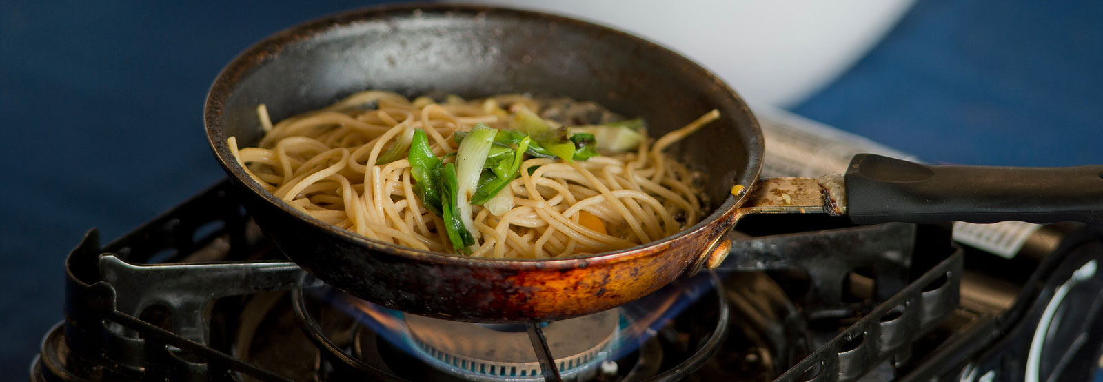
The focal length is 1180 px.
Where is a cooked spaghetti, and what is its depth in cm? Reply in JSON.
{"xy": [457, 180], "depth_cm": 46.7}
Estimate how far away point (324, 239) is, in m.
0.410
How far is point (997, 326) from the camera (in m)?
0.514
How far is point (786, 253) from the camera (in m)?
0.513
